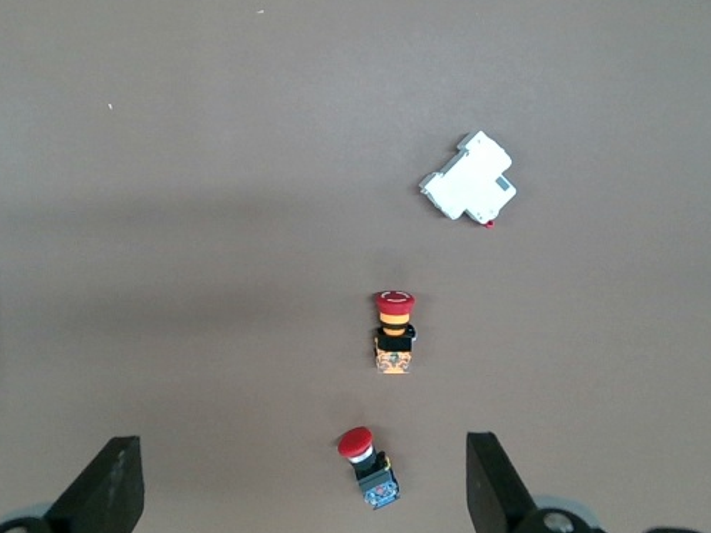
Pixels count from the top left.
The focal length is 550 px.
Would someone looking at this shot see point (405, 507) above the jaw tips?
No.

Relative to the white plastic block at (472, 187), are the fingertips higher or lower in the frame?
In the frame, the fingertips appear lower than the white plastic block at (472, 187).

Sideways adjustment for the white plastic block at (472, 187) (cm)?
Roughly 13.6 centimeters right for the white plastic block at (472, 187).

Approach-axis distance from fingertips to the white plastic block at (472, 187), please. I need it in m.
That'd be 0.359 meters.

